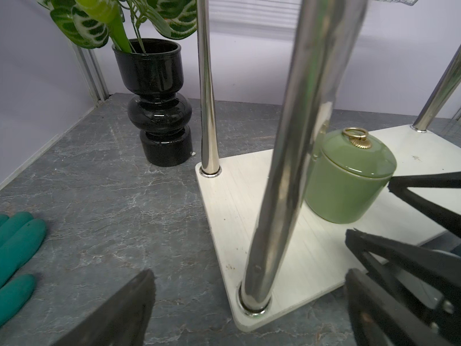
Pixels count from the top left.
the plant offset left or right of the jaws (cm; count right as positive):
-14.9
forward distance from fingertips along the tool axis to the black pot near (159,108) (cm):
25.3
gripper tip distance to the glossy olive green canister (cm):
14.4
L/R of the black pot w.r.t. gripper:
left
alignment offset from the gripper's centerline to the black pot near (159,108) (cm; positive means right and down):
(-13.6, -3.1)
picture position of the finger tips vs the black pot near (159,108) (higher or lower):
lower
